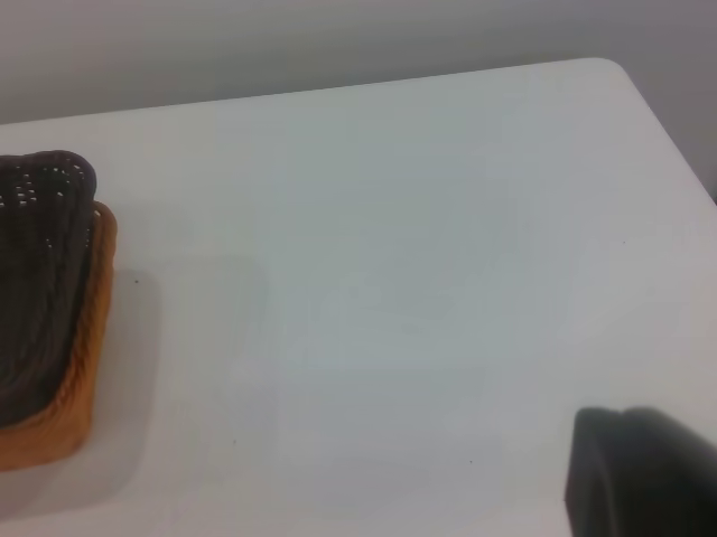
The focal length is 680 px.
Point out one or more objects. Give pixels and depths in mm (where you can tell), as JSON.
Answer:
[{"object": "black basket", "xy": [39, 280]}, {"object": "brown basket", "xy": [83, 358], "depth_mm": 397}]

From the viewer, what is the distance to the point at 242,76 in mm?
784

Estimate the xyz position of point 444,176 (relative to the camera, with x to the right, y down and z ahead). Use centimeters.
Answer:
(8.6, -9.3, 63.8)

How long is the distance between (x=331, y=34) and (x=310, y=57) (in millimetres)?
36

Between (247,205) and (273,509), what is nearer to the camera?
(273,509)

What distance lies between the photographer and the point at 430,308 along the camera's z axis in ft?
1.76

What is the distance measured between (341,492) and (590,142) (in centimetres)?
42.1

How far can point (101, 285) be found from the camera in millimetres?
433

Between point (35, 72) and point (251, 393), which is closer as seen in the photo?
point (251, 393)

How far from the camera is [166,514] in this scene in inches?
17.19

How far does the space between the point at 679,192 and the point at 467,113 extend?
21.4 cm

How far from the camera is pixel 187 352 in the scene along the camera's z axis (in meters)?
0.51

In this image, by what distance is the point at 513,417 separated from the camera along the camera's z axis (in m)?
0.48

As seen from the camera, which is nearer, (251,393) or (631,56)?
(251,393)

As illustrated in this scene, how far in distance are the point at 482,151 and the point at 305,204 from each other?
182 millimetres

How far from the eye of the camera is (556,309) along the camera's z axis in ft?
1.76

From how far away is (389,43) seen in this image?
2.558ft

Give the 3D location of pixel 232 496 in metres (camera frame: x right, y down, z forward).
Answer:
(-0.078, 0.143, 0.443)
